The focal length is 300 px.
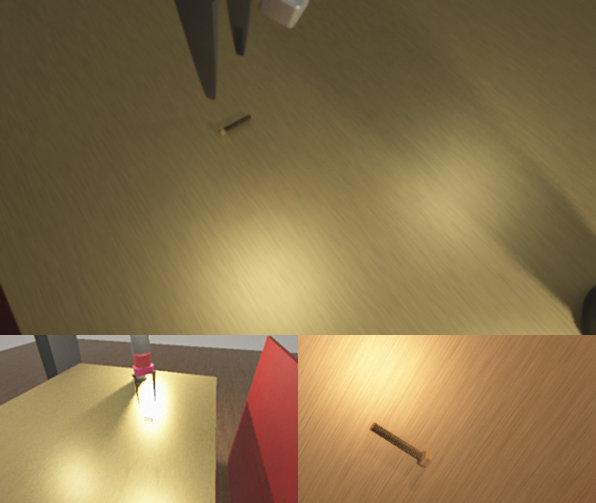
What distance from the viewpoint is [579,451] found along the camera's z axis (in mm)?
219

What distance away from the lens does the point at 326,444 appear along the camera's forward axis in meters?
0.18

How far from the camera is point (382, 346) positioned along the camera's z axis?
0.566 feet

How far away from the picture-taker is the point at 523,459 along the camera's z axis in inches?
8.31

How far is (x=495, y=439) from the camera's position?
203 mm

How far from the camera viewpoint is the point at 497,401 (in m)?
0.20

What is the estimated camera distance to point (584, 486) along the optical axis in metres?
0.23

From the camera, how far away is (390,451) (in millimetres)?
188
